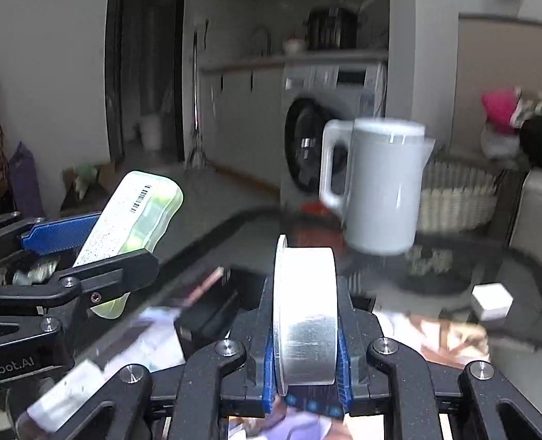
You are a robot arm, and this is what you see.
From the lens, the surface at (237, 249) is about 56.9 centimeters away.
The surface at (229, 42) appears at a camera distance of 246.1 centimeters.
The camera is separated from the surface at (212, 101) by 237.4 centimeters.
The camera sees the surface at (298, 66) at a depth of 146.6 centimeters.
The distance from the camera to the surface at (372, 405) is 6.6 centimeters.
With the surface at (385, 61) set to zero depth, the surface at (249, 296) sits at -76.5 centimeters.
